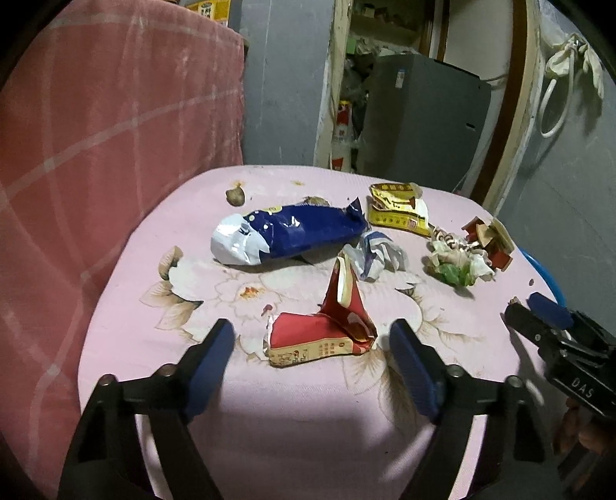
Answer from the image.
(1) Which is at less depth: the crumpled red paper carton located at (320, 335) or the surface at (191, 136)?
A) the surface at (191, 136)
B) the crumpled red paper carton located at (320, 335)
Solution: B
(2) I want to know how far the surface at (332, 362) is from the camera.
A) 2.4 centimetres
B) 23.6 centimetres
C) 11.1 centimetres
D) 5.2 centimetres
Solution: C
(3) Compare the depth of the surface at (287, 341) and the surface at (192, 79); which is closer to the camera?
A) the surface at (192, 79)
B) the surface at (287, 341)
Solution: B
